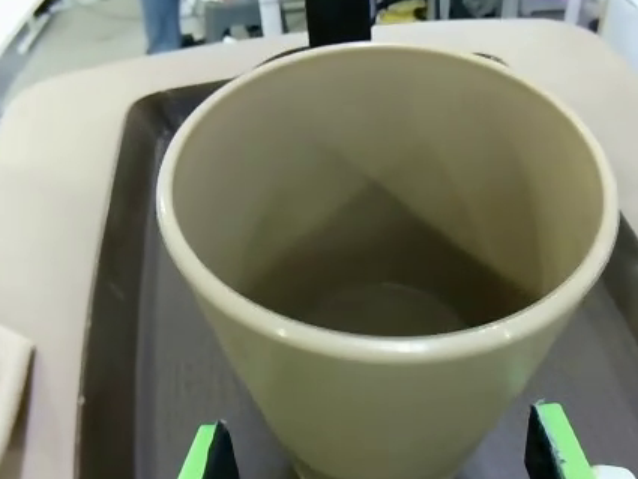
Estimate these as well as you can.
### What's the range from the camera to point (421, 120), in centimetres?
~14.0 centimetres

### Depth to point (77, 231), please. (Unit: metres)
~0.327 metres

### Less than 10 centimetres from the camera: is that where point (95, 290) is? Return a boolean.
False

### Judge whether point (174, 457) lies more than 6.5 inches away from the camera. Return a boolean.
True

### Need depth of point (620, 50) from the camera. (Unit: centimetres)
~172.7 centimetres

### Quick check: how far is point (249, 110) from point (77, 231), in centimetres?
~24.7 centimetres

